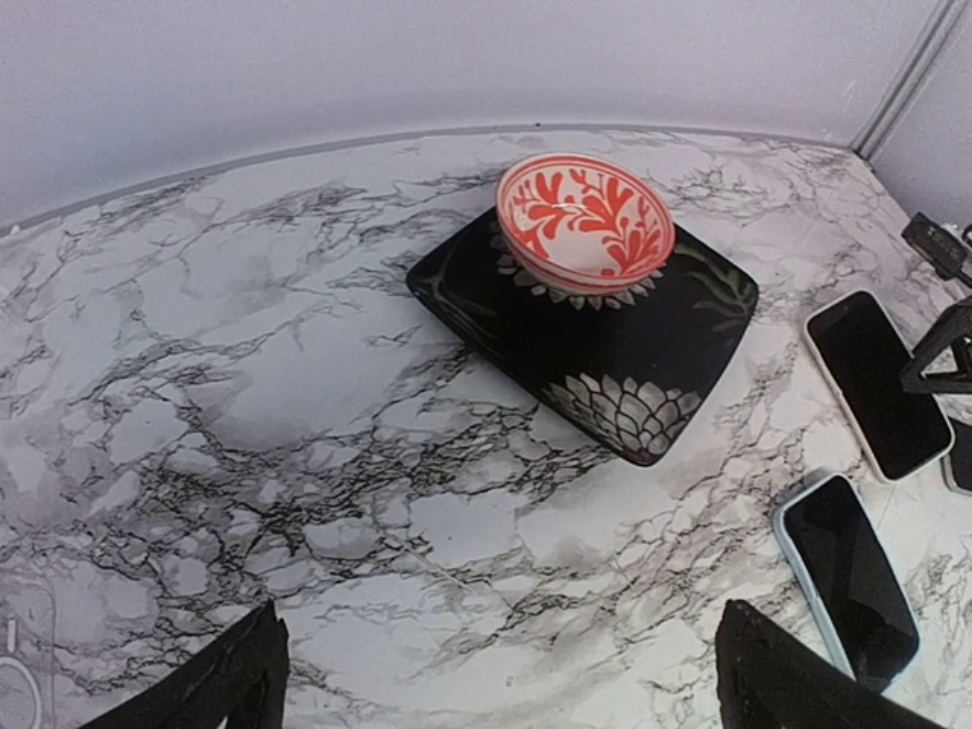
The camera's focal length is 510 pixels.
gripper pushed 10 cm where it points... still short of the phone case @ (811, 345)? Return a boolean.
True
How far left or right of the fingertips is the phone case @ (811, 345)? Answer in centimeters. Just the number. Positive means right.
25.1
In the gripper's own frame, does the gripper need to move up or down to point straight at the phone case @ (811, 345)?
down
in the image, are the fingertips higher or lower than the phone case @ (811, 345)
Lower
